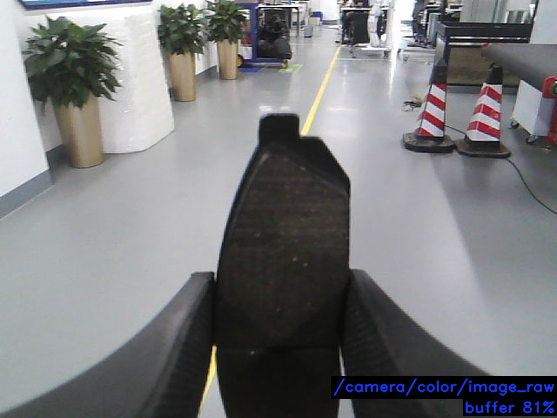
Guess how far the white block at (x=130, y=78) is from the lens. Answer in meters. 3.16 meters.
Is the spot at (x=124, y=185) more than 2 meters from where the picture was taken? Yes.
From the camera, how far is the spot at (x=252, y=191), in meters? 0.11 meters.
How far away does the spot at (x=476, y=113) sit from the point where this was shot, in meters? 3.21 meters.
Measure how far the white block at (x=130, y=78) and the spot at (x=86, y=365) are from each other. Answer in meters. 2.27 meters.
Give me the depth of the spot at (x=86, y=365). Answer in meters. 1.44 meters.
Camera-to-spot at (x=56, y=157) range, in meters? 3.22 meters.
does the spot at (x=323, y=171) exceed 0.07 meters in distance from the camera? Yes.
